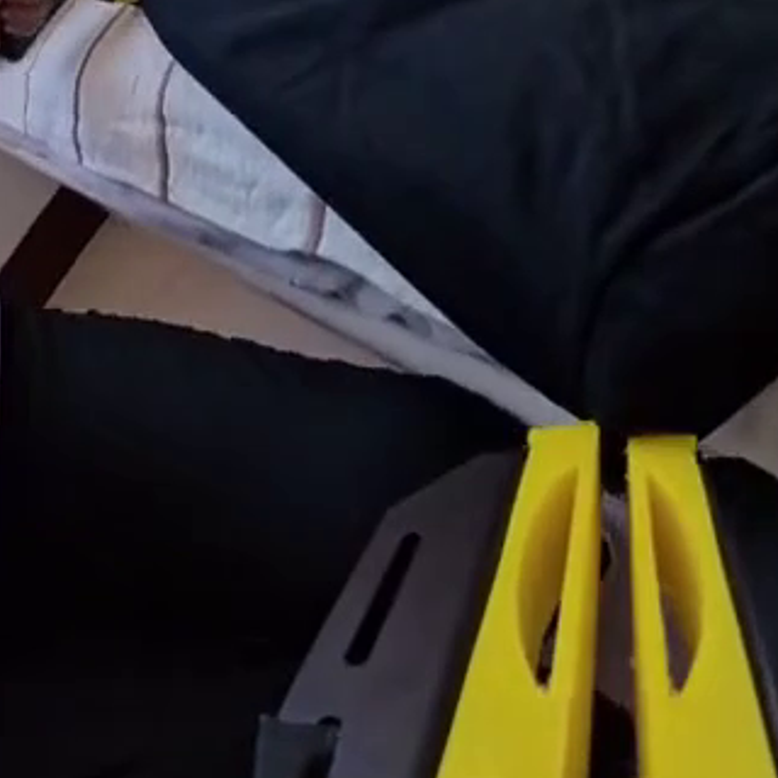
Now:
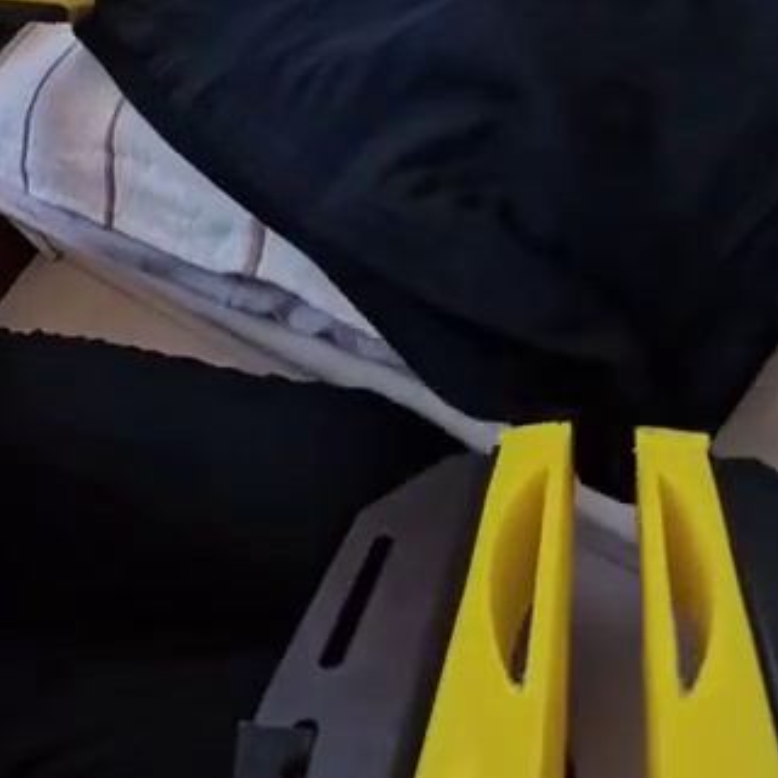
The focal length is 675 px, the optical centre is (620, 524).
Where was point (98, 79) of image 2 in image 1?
[147, 45]
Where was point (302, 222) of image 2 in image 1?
[363, 196]
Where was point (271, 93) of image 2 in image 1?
[328, 53]
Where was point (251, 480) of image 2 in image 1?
[316, 479]
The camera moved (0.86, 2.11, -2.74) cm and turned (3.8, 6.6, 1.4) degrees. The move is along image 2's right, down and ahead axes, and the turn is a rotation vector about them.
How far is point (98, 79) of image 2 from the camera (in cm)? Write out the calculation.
In image 1: (147, 45)
Lens distortion: too large to triangulate
Estimated depth ≈ 30.9 cm
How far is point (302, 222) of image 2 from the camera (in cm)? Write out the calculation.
In image 1: (363, 196)
Lens distortion: too large to triangulate
Estimated depth ≈ 24.9 cm
